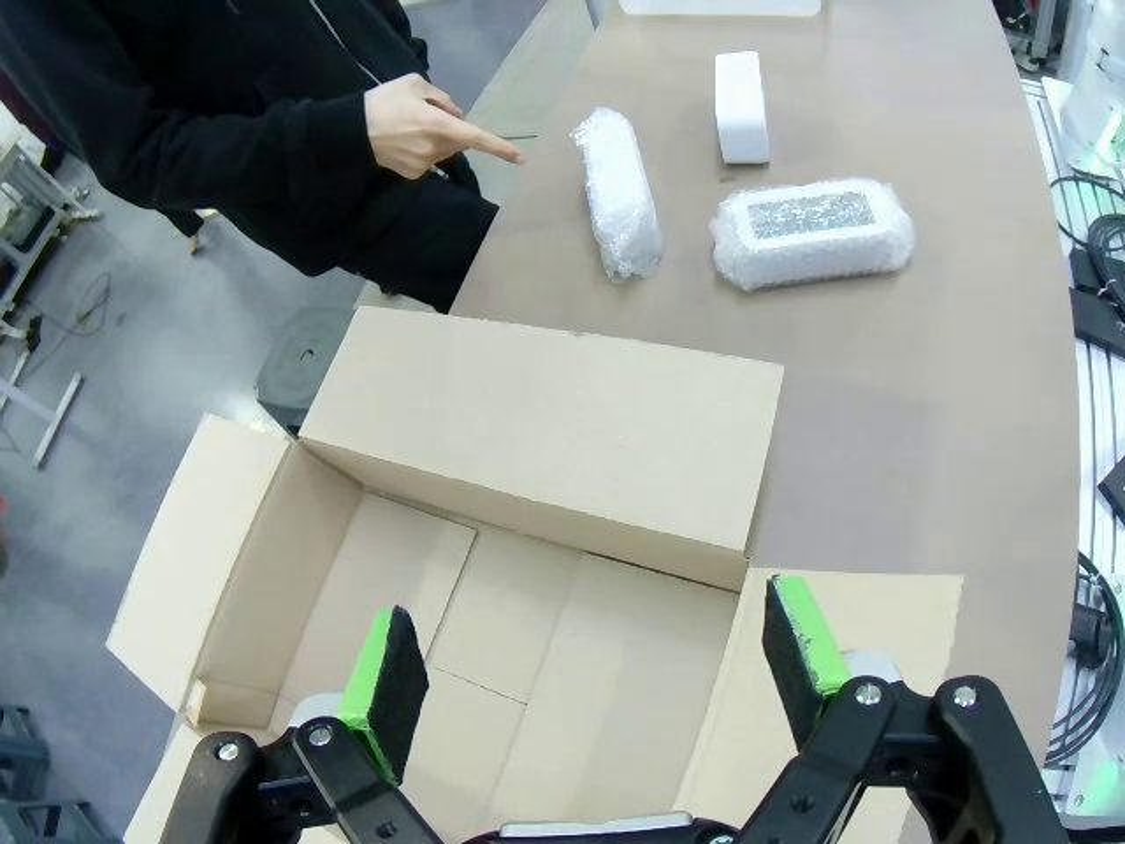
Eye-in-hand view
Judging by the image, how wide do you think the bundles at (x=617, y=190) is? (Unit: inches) approx. 2.2 in
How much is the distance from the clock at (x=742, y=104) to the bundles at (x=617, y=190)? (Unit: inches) approx. 6.6 in
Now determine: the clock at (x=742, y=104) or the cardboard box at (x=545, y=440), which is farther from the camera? the clock
